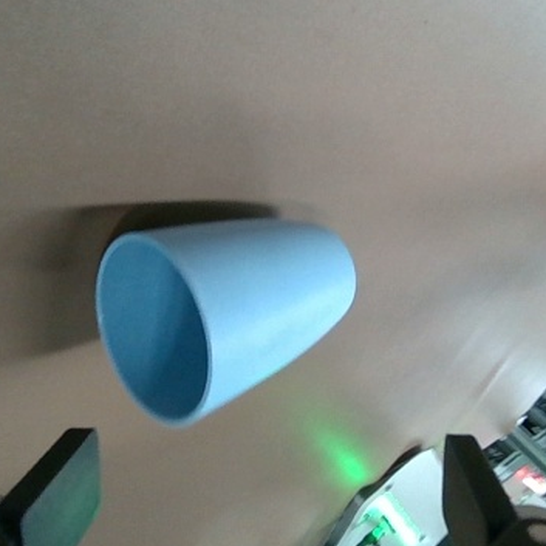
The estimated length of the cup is 10.8 cm.
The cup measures 7.0 cm across.
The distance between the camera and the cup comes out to 21.1 cm.
